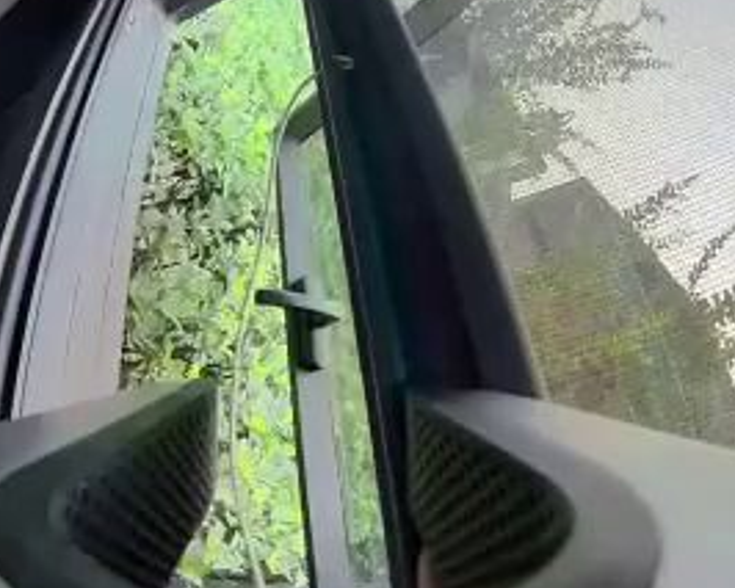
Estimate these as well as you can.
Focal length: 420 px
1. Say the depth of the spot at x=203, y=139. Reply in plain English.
About 65.1cm.
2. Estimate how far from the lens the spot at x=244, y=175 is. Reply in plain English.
That's 75.1cm.
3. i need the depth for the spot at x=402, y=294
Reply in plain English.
11.3cm.
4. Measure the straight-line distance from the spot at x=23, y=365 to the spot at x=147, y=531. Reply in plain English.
Around 18.0cm, point to point.
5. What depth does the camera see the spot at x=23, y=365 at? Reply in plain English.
The spot at x=23, y=365 sits about 19.1cm away.
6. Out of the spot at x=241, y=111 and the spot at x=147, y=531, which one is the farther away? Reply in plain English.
The spot at x=241, y=111 lies farther out.
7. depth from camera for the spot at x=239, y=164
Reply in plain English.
Maybe 74.8cm.
